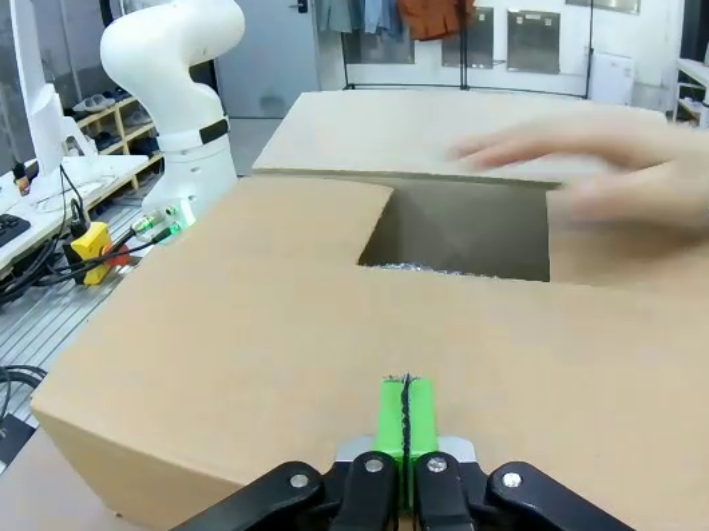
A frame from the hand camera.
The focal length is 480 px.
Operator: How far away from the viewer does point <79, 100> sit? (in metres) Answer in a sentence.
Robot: Relative to the camera, point <79, 100> sits at a depth of 2.796 m.
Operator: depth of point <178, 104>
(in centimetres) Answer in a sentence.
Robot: Looking through the camera, point <178, 104> is about 64.4 cm away.
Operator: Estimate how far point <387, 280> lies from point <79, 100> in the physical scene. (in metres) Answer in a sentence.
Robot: The straight-line distance between point <79, 100> and point <387, 280> is 3.378 m.
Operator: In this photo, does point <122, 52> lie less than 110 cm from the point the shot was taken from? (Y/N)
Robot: Y
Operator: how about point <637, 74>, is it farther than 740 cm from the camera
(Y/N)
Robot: N
